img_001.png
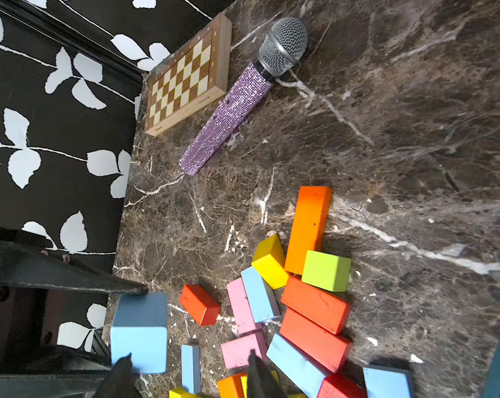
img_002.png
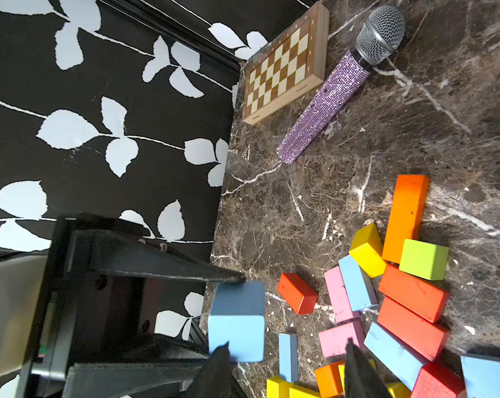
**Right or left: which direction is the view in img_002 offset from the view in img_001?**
Left

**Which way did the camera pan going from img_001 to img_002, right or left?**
Left

